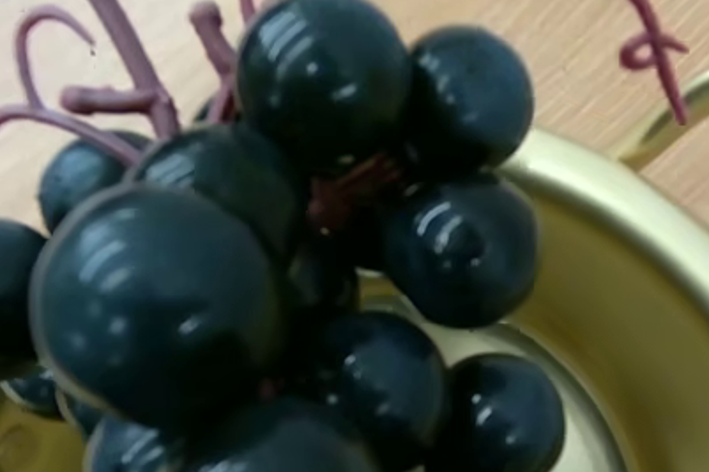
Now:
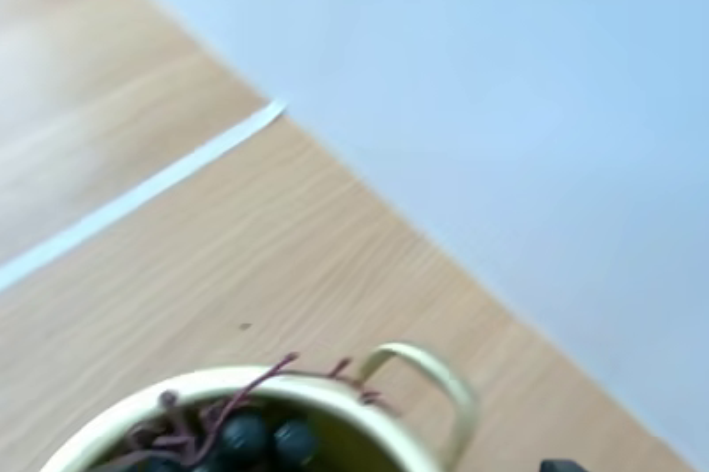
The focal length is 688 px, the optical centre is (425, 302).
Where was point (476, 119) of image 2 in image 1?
out of view
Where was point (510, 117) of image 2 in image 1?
out of view
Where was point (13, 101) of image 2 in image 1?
out of view
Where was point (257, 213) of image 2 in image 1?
out of view
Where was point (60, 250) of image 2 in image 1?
out of view
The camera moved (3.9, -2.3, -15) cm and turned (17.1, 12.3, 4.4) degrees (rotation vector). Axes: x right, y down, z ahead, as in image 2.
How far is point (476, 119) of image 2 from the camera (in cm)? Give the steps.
Match in image 1: out of view, so can't triangulate
Depth by eye ≈ 31.9 cm
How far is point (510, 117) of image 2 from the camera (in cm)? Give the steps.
Match in image 1: out of view, so can't triangulate
Depth by eye ≈ 30.2 cm
